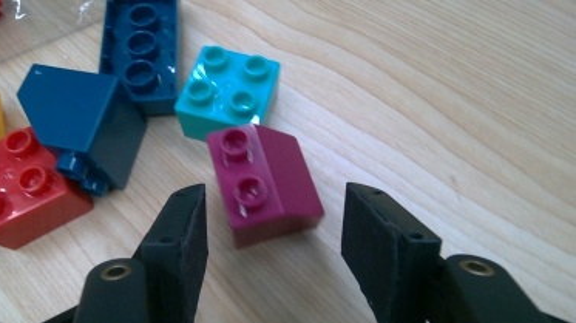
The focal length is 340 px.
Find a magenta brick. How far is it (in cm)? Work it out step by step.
Location: (272, 204)
Opposite edges: (222, 191), (306, 167)
Size in the image = sqrt((306 - 222)^2 + (191 - 167)^2) = 87 px
Actual size ≈ 2.6 cm
Distance from the camera = focal length * actual size / size in the image = 340 * 2.6 / 87 = 10.2 cm
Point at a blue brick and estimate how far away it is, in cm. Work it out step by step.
Location: (85, 119)
Opposite edges: (52, 66), (124, 183)
Size in the image = sqrt((124 - 52)^2 + (183 - 66)^2) = 137 px
Actual size ≈ 4.5 cm
Distance from the camera = focal length * actual size / size in the image = 340 * 4.5 / 137 = 11.2 cm
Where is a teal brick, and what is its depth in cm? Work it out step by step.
Location: (227, 98)
Opposite edges: (184, 87), (269, 106)
Size in the image = sqrt((269 - 184)^2 + (106 - 87)^2) = 87 px
Actual size ≈ 3.0 cm
Distance from the camera = focal length * actual size / size in the image = 340 * 3.0 / 87 = 11.7 cm
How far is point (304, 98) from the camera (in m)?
0.143
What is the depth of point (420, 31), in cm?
15.6
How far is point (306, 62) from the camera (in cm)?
15.0
